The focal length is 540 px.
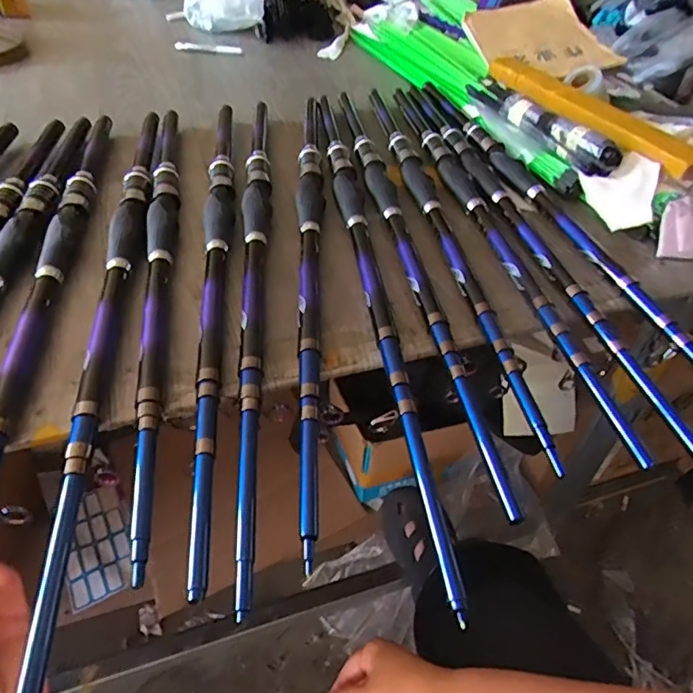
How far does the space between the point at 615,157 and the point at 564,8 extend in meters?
0.550

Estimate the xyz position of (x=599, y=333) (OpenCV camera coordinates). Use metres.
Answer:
(0.219, -0.011, 0.465)

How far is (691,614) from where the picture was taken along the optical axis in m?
1.087

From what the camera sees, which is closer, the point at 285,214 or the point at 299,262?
the point at 299,262

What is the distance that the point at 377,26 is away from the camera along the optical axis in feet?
3.525

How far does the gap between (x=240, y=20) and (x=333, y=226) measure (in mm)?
700

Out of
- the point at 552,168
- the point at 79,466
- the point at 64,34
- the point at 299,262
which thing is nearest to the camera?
the point at 79,466

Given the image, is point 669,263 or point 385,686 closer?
point 385,686

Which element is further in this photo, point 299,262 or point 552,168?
point 552,168

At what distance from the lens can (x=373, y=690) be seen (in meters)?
0.464

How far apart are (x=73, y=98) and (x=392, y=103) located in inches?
18.95

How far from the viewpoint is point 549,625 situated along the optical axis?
50.9cm

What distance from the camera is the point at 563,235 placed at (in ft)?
1.892

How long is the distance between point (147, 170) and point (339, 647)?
893mm

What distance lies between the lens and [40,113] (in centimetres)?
76.5

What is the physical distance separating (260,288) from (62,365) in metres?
0.179

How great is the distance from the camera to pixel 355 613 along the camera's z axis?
1.036 meters

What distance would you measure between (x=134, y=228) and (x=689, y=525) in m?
1.251

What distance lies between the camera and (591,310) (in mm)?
474

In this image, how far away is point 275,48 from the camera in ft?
3.334

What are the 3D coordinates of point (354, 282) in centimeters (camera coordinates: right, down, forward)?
(0.7, -6.0, 50.3)

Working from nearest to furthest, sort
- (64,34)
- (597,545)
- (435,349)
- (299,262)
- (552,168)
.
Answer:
(435,349)
(299,262)
(552,168)
(64,34)
(597,545)

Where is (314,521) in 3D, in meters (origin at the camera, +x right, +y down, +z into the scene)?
(-0.020, 0.107, 0.329)
